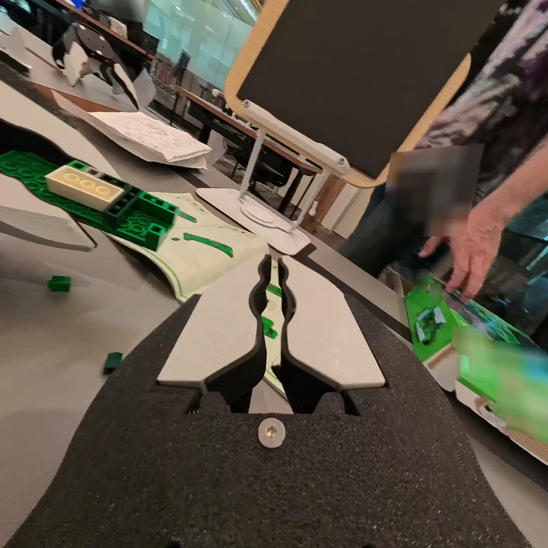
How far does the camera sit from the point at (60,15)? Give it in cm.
around 221.8 centimeters
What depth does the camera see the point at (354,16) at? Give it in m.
around 0.351 meters
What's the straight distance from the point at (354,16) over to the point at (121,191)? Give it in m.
around 0.456 meters
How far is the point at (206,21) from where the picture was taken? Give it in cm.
around 372.9 centimeters
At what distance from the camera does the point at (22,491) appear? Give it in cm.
around 9.2 centimeters
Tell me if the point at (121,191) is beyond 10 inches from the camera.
no
